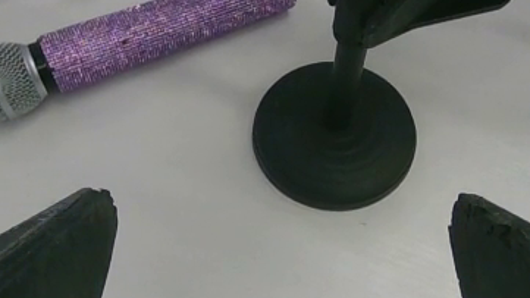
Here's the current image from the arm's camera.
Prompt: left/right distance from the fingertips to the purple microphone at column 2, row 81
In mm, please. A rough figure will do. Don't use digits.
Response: Left by one hundred seventy-six millimetres

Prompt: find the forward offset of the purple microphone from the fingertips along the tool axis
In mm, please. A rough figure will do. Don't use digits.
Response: One hundred seventy-two millimetres

